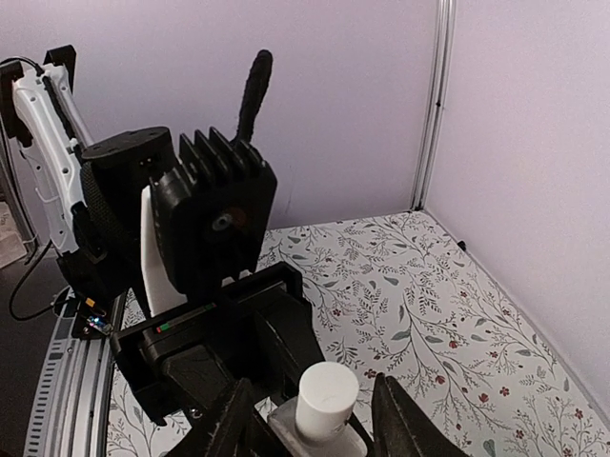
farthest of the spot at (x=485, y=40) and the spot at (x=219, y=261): spot at (x=485, y=40)
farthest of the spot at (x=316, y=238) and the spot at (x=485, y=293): spot at (x=316, y=238)
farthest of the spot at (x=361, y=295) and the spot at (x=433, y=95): spot at (x=433, y=95)
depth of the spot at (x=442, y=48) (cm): 63.0
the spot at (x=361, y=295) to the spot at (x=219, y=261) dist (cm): 48.5
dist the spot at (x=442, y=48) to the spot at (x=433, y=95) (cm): 12.1
